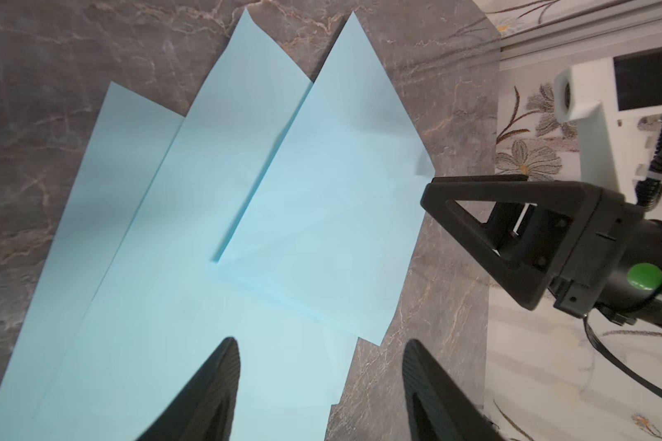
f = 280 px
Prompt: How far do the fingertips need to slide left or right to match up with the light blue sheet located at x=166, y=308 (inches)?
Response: 2.8in left

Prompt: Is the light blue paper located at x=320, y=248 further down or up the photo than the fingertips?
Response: up

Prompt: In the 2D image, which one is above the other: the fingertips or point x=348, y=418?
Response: the fingertips

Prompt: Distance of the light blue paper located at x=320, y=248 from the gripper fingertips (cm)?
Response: 10.6cm

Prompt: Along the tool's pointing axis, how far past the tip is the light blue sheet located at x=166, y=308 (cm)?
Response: 3.3cm

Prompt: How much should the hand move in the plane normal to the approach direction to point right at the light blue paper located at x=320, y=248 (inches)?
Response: 0.1in right, then 1.3in down

